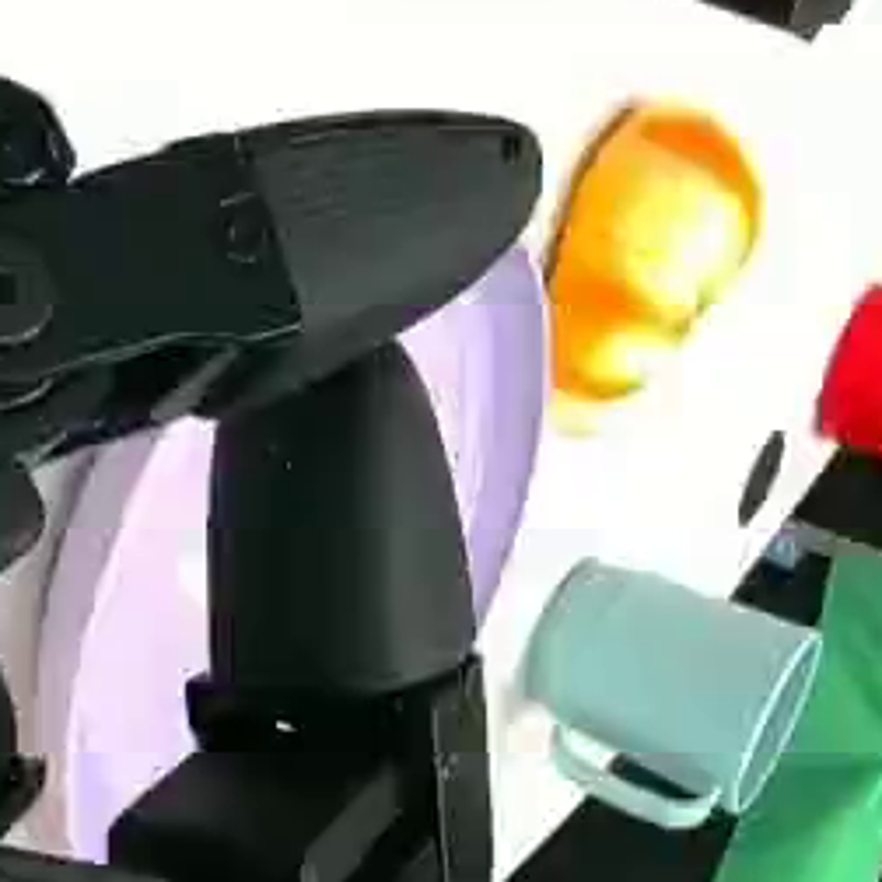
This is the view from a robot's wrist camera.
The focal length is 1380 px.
At which pixel can you see the mug, and how far away, in metres?
=> (670, 694), 0.523 metres
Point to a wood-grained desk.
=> This image doesn't seem to have a wood-grained desk in it.
Where in the image can you see the plate?
=> (89, 645)
